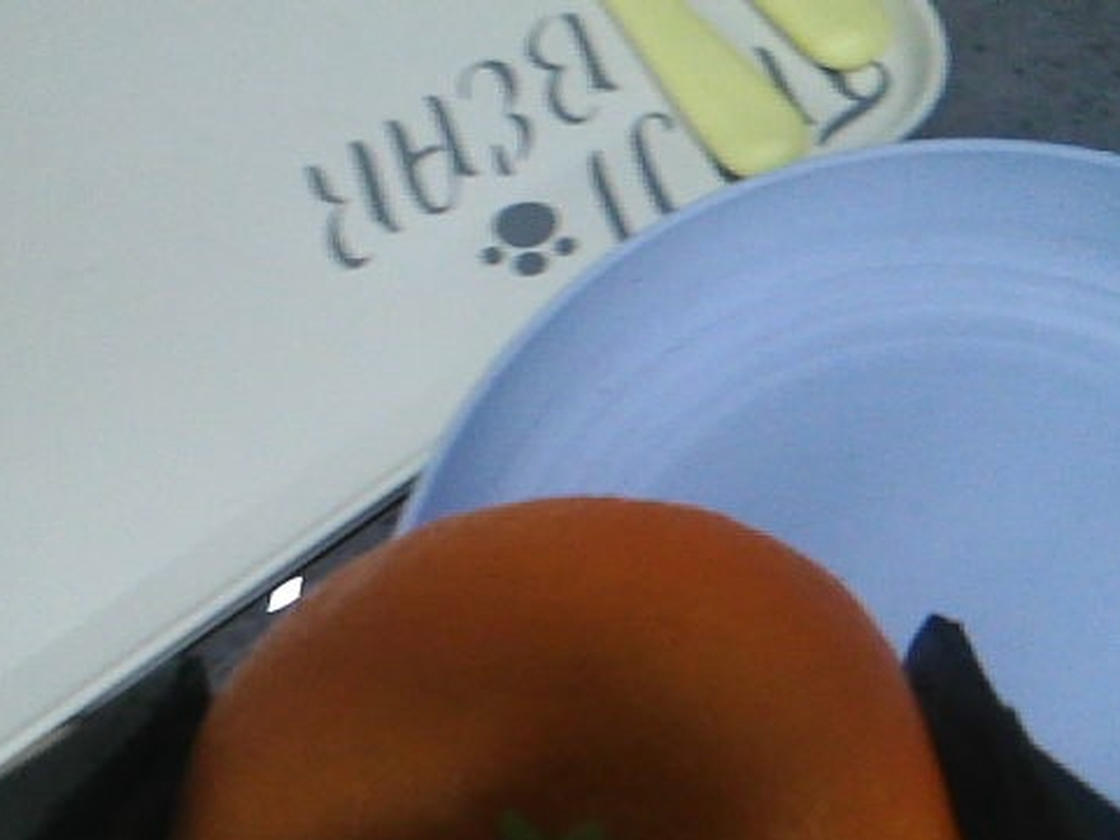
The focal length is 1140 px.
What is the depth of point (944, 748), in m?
0.103
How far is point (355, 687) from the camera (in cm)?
8.9
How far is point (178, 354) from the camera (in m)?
0.248
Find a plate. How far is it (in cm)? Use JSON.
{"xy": [1014, 382], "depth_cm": 24.3}
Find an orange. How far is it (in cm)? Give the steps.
Location: (636, 680)
Edges: (182, 807), (946, 807)
Size in pixels = 946 − 182 = 764 px
Real size ≈ 6.2 cm
Distance from the camera = focal length × real size ÷ size in pixels = 1140 × 6.2 ÷ 764 = 9.3 cm
